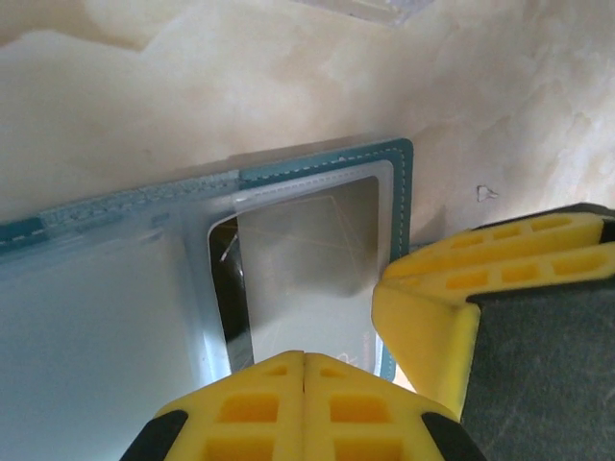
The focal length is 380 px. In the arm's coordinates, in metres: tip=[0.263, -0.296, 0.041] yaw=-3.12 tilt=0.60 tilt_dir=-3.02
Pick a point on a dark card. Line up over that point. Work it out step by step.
Dark card: pixel (227, 288)
Spot straight below the gripper: (264, 329)
Gap right in the picture: about -0.010 m
Gap up in the picture: about 0.016 m
Picture right, in the arm's axes = (cos(yaw), sin(yaw)) = (cos(-3.12), sin(-3.12)) = (-1.000, -0.022)
Picture up, in the arm's axes = (-sin(yaw), cos(yaw)) = (0.022, -1.000)
Move = gap right * picture right + gap up * picture up = -0.010 * (-1.000, -0.022) + 0.016 * (0.022, -1.000) = (0.010, -0.016) m
Goal = tip + move = (0.263, -0.296) + (0.010, -0.016) = (0.273, -0.312) m
Length of the move = sqrt(0.010^2 + (-0.016)^2) = 0.019 m
Lined up already (within 0.02 m)? 0.019 < 0.02, so yes
